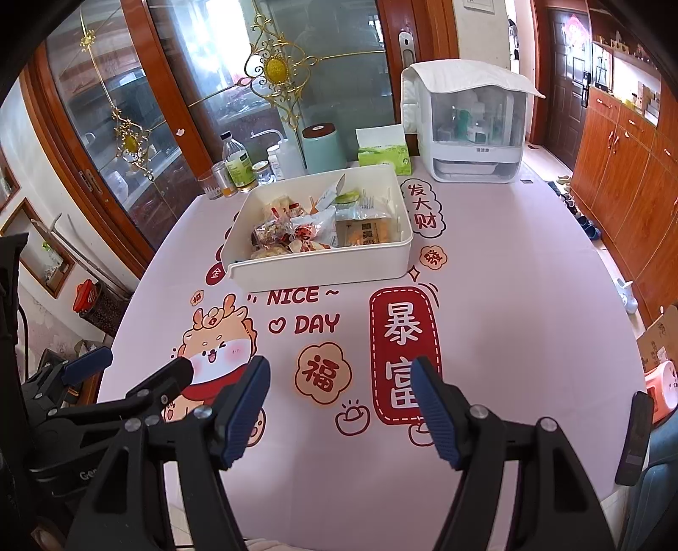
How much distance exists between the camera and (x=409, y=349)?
0.342 metres

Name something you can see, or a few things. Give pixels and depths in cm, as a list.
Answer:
- white rectangular bin [321,264]: 38.4 cm

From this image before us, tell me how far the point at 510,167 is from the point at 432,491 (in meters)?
0.670

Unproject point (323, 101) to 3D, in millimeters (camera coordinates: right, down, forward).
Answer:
(-46, -527, 578)

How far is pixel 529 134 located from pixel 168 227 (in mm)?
3526

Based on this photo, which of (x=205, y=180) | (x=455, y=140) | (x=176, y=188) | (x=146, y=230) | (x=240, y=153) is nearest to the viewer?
(x=455, y=140)

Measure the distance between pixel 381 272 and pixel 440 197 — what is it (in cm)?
27.3

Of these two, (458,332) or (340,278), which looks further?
(340,278)

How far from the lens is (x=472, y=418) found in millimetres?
74

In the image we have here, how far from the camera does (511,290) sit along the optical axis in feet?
1.175

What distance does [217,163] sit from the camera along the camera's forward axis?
2.165 feet

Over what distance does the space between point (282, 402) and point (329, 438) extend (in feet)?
0.270

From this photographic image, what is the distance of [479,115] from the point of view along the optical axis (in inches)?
15.99

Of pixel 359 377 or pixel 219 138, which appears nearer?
pixel 359 377

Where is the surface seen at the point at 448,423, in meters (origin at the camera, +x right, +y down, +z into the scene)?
(0.037, 0.046, 0.076)

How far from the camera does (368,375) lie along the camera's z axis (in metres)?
0.333

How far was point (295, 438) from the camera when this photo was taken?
0.296 meters

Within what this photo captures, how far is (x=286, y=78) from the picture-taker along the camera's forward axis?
0.512 metres
